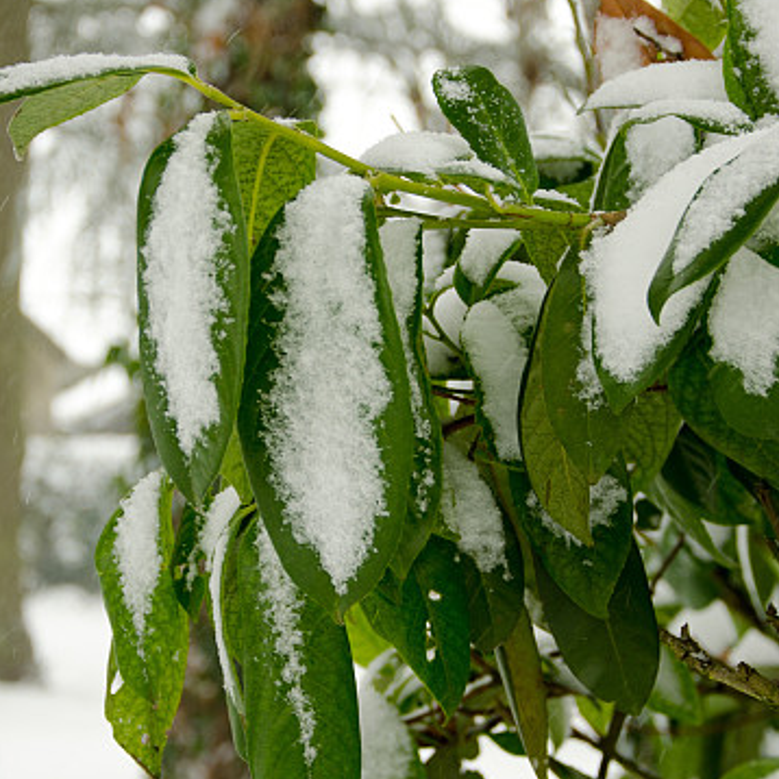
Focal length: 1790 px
Q: Grasp planning: width of the clump of snow near (329,377)?
A: 3.4 cm.
Q: Estimate the actual length of the clump of snow near (329,377).
A: 12.3 cm.
Q: Range to the clump of snow near (329,377)?
A: 54.4 cm.
